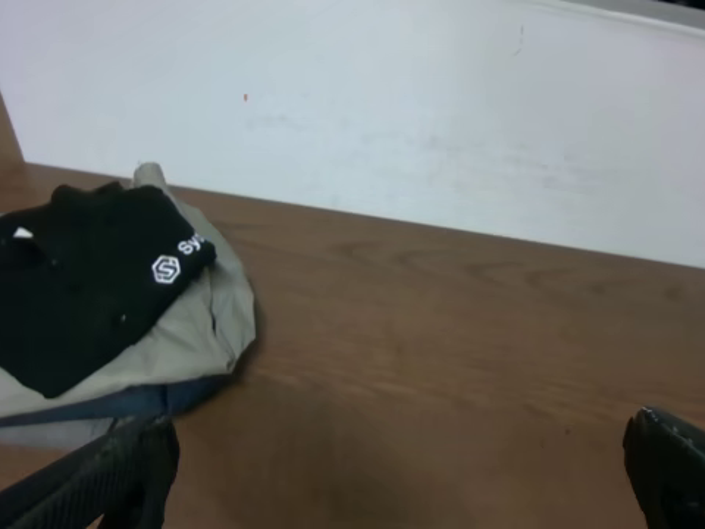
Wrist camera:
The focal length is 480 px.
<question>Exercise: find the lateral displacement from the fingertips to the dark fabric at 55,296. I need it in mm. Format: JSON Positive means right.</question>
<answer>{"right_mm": -293}</answer>
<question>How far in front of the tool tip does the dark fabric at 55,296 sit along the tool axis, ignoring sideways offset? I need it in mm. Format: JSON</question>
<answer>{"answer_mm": 274}</answer>
